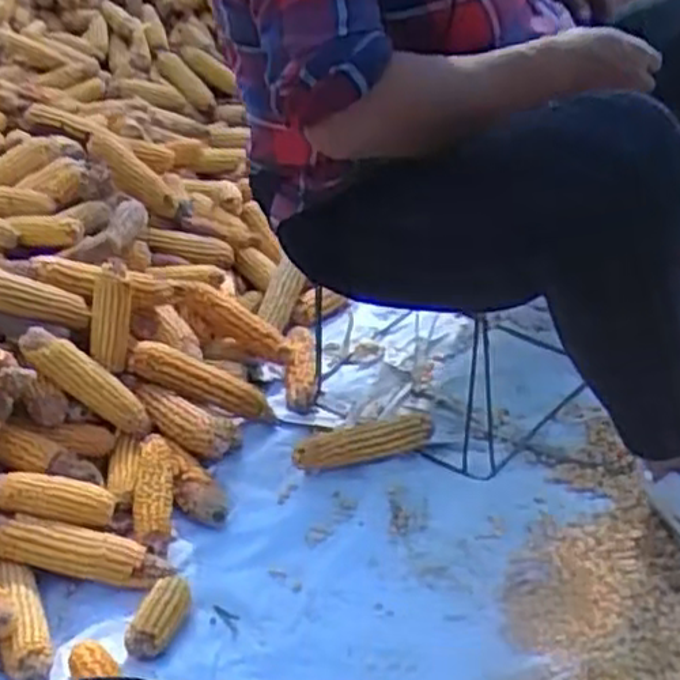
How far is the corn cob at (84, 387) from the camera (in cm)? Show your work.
Opposite edges: (23, 334), (150, 428)
Real size ≈ 19.4 cm
Size in the image = sqrt((150 - 23)^2 + (428 - 334)^2) = 158 px
Focal length ≈ 910 px
Depth = focal length * real size / size in the image = 910 * 19.4 / 158 = 111.7 cm
